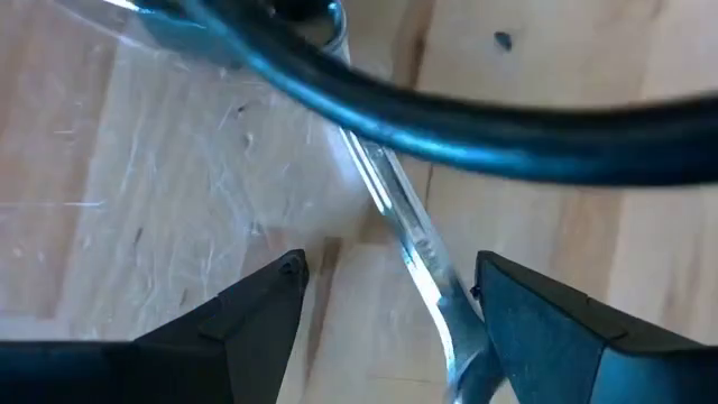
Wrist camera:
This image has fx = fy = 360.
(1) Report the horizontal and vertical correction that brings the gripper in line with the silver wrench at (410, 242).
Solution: Right 0.5cm, up 0.7cm
